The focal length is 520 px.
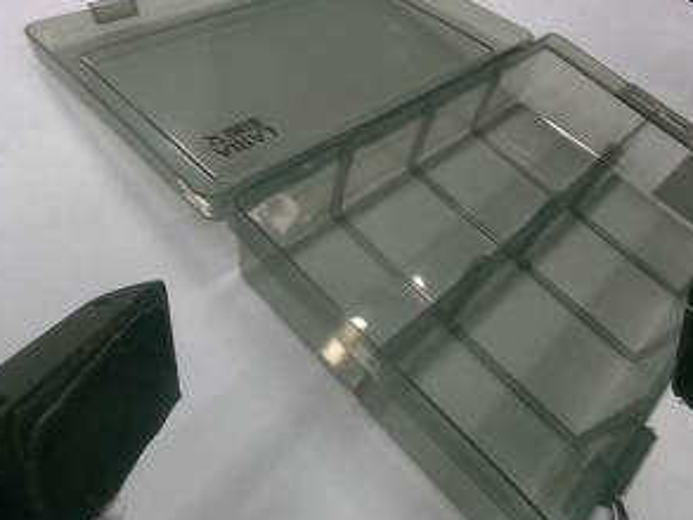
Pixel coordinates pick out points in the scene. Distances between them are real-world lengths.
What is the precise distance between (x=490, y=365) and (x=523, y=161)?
0.116 metres

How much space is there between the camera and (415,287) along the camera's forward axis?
199mm

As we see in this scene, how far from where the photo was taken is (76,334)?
7.1 centimetres

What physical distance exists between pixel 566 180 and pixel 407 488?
17.1 centimetres

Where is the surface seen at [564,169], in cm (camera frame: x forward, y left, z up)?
(25.6, -11.1, 4.7)

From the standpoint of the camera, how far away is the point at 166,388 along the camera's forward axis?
88mm

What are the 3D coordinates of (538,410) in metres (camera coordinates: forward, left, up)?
(0.179, -0.069, -0.054)

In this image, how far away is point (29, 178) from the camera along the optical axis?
197 millimetres

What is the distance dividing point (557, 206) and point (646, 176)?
0.244 ft

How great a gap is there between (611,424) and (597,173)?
0.115 metres

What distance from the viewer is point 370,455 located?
0.162 metres

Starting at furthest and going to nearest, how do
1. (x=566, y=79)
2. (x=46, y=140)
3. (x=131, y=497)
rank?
(x=566, y=79) → (x=46, y=140) → (x=131, y=497)

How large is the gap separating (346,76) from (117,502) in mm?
212

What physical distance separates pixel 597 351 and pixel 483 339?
0.160 ft

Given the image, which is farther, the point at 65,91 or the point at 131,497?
the point at 65,91

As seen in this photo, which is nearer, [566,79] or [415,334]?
[415,334]

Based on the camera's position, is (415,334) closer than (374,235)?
Yes

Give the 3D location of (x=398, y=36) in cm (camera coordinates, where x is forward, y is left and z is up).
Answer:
(29.5, -3.0, 12.9)

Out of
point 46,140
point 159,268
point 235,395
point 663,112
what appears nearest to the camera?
point 235,395

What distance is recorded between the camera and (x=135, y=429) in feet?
0.255

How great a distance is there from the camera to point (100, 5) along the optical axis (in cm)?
25.1

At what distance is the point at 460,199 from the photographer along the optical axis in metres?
0.229

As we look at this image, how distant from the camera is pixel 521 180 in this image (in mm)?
244
